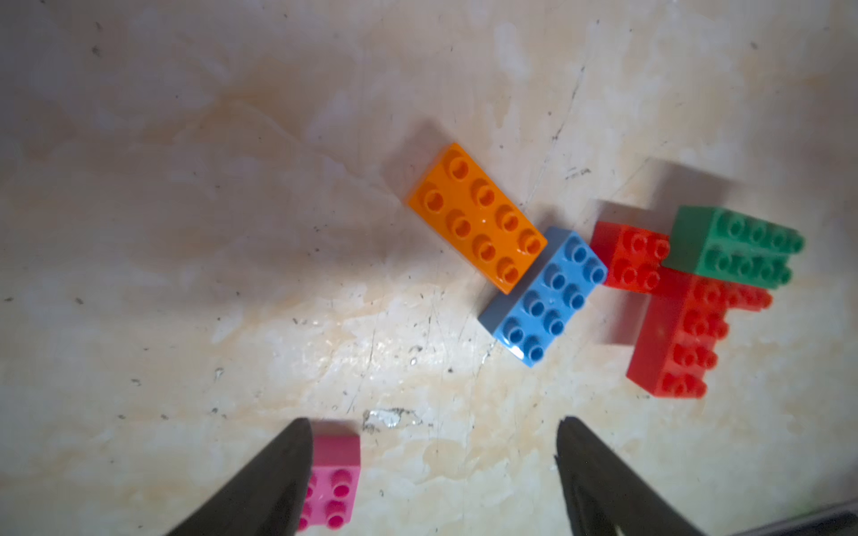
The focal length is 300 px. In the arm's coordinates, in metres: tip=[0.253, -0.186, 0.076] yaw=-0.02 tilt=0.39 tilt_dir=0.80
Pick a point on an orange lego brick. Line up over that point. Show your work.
Orange lego brick: at (457, 198)
Spot straight below the gripper: (398, 344)
Error right in the image: about 0.024 m
Error up in the image: about 0.070 m
Image right, in the arm's axes = (cos(yaw), sin(yaw)) = (cos(-0.02), sin(-0.02)) = (1.000, -0.020)
Image up, in the arm's axes = (-sin(yaw), cos(yaw)) = (0.020, 1.000)
Move = error right * image right + error up * image up = 0.024 * (1.000, -0.020) + 0.070 * (0.020, 1.000) = (0.025, 0.070) m
New position = tip + move = (0.253, -0.186) + (0.025, 0.070) = (0.278, -0.116) m
Length of the move = sqrt(0.025^2 + 0.070^2) = 0.074 m
Lined up to begin with (within 0.02 m)? 0.074 >= 0.02, so no
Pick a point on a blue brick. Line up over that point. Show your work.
Blue brick: at (525, 317)
Spot straight below the gripper: (398, 344)
Error right in the image: about 0.062 m
Error up in the image: about 0.015 m
Image right, in the arm's axes = (cos(yaw), sin(yaw)) = (cos(-0.02), sin(-0.02)) = (1.000, -0.020)
Image up, in the arm's axes = (-sin(yaw), cos(yaw)) = (0.020, 1.000)
Move = error right * image right + error up * image up = 0.062 * (1.000, -0.020) + 0.015 * (0.020, 1.000) = (0.062, 0.014) m
New position = tip + move = (0.253, -0.186) + (0.062, 0.014) = (0.315, -0.172) m
Length of the move = sqrt(0.062^2 + 0.014^2) = 0.064 m
Lined up to begin with (within 0.02 m)? 0.064 >= 0.02, so no
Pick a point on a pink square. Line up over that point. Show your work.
Pink square: at (329, 503)
Spot straight below the gripper: (398, 344)
Error right in the image: about -0.038 m
Error up in the image: about -0.064 m
Image right, in the arm's axes = (cos(yaw), sin(yaw)) = (cos(-0.02), sin(-0.02)) = (1.000, -0.020)
Image up, in the arm's axes = (-sin(yaw), cos(yaw)) = (0.020, 1.000)
Move = error right * image right + error up * image up = -0.038 * (1.000, -0.020) + (-0.064) * (0.020, 1.000) = (-0.039, -0.063) m
New position = tip + move = (0.253, -0.186) + (-0.039, -0.063) = (0.214, -0.249) m
Length of the move = sqrt((-0.039)^2 + (-0.063)^2) = 0.074 m
Lined up to begin with (within 0.02 m)? 0.074 >= 0.02, so no
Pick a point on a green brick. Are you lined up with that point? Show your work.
Green brick: at (728, 246)
Spot straight below the gripper: (398, 344)
Error right in the image: about 0.163 m
Error up in the image: about 0.047 m
Image right, in the arm's axes = (cos(yaw), sin(yaw)) = (cos(-0.02), sin(-0.02)) = (1.000, -0.020)
Image up, in the arm's axes = (-sin(yaw), cos(yaw)) = (0.020, 1.000)
Move = error right * image right + error up * image up = 0.163 * (1.000, -0.020) + 0.047 * (0.020, 1.000) = (0.164, 0.044) m
New position = tip + move = (0.253, -0.186) + (0.164, 0.044) = (0.417, -0.142) m
Length of the move = sqrt(0.164^2 + 0.044^2) = 0.170 m
Lined up (within 0.02 m)? 0.170 >= 0.02, so no
